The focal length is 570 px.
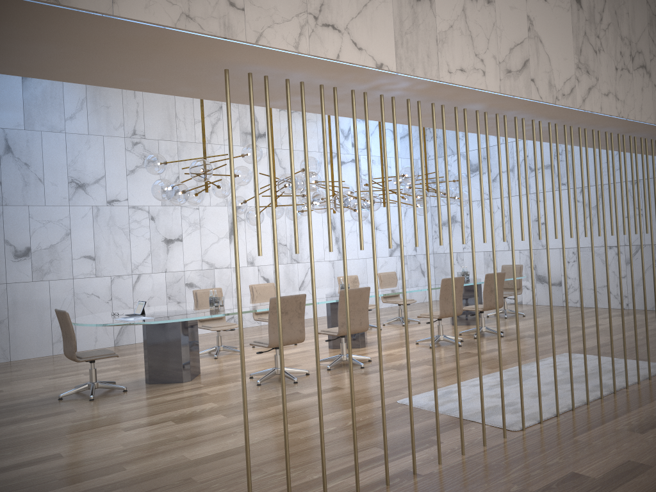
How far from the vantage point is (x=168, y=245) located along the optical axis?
10739mm

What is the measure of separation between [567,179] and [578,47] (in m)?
1.09

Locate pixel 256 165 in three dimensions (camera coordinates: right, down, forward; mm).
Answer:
(-383, -431, 3048)

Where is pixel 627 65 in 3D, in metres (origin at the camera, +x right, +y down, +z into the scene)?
(2.69, -1.62, 5.10)

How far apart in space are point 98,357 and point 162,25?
481cm

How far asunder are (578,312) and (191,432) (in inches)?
344

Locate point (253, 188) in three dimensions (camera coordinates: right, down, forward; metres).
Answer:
(-1.56, -1.20, 11.90)

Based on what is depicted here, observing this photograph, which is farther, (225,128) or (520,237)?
(520,237)

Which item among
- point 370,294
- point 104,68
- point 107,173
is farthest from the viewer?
point 107,173

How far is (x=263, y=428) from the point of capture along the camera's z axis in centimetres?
481

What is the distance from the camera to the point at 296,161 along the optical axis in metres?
12.6

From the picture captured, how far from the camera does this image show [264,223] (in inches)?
473

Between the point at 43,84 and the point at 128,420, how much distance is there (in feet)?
22.1

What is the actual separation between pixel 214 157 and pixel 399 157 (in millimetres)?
5184

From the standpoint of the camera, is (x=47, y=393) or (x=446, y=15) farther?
(x=47, y=393)

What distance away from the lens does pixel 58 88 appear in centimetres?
968

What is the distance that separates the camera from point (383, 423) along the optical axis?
3.53 metres

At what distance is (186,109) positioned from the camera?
36.3 feet

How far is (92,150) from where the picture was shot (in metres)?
9.98

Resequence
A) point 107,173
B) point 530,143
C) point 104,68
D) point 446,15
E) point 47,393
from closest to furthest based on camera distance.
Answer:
1. point 104,68
2. point 446,15
3. point 47,393
4. point 107,173
5. point 530,143

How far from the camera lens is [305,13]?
9.69 feet

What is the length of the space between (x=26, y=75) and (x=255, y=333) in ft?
26.7
